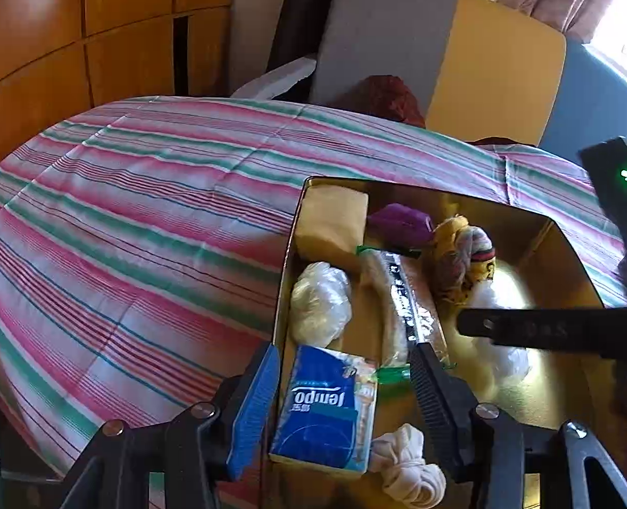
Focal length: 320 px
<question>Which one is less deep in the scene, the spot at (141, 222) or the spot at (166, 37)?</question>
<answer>the spot at (141, 222)</answer>
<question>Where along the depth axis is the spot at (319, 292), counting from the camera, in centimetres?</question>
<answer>21.2 centimeters</answer>
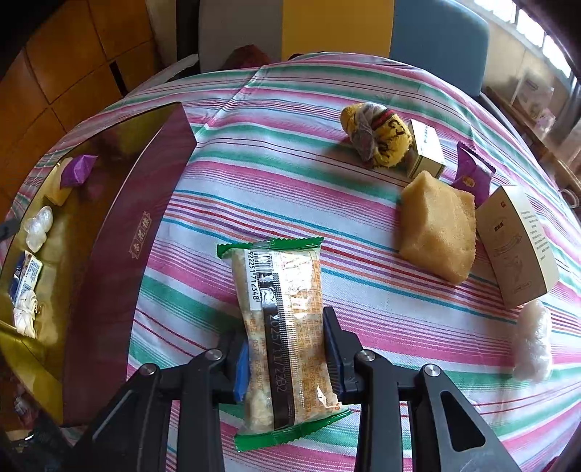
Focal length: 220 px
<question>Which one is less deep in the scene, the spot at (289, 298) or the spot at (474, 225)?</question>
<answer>the spot at (289, 298)</answer>
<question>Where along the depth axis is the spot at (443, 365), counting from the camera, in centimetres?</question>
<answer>11.0 centimeters</answer>
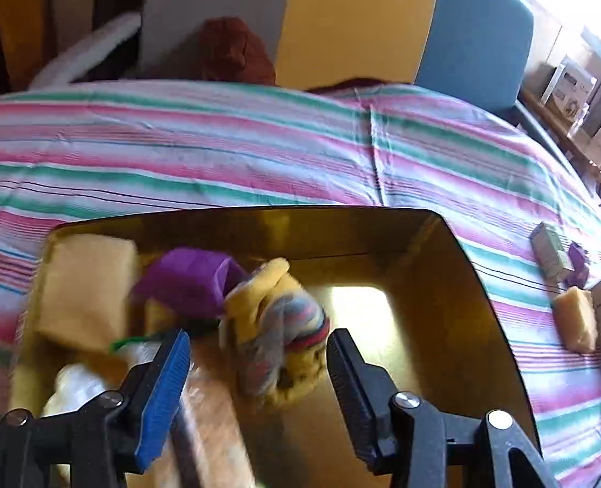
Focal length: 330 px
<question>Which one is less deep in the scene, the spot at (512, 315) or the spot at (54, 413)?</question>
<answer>the spot at (54, 413)</answer>
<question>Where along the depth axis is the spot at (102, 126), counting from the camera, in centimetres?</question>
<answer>30.1 centimeters</answer>
